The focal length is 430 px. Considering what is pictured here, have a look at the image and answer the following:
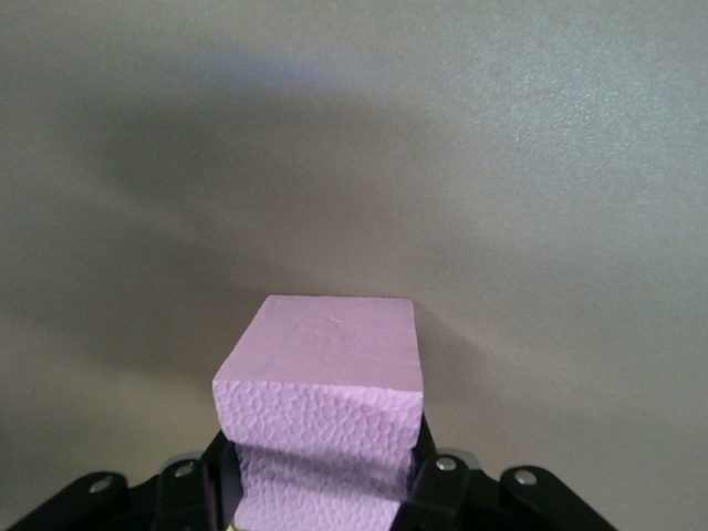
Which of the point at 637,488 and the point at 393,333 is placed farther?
the point at 637,488

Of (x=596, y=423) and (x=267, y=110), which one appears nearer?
(x=267, y=110)

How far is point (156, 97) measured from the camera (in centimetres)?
15.5

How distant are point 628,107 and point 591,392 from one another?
11.3cm

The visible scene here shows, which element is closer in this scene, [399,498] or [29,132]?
[399,498]

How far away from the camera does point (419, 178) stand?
15.7cm

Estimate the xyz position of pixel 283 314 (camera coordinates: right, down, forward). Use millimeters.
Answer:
(-27, 18, 161)

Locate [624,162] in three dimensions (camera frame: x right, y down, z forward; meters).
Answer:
(0.093, -0.037, 0.148)

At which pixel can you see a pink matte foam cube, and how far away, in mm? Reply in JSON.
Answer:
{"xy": [321, 404], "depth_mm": 121}

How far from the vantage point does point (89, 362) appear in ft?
0.65

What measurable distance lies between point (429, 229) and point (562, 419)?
10.5cm

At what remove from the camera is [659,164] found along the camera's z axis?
147mm

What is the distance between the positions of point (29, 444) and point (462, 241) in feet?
0.79

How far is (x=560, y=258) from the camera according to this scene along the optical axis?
0.16m

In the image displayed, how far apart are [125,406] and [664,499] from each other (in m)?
0.26

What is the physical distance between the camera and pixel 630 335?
0.17m

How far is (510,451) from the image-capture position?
7.65 inches

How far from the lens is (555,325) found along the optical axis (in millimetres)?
171
